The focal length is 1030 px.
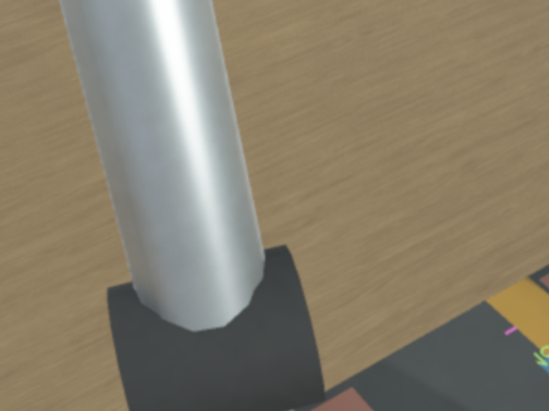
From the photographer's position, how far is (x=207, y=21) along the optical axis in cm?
40.5

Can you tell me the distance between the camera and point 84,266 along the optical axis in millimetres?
1913

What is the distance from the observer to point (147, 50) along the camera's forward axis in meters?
0.392

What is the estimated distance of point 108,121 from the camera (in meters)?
0.409

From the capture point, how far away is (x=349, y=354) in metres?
1.664

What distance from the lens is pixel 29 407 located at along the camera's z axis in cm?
167.5

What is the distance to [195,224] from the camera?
419mm
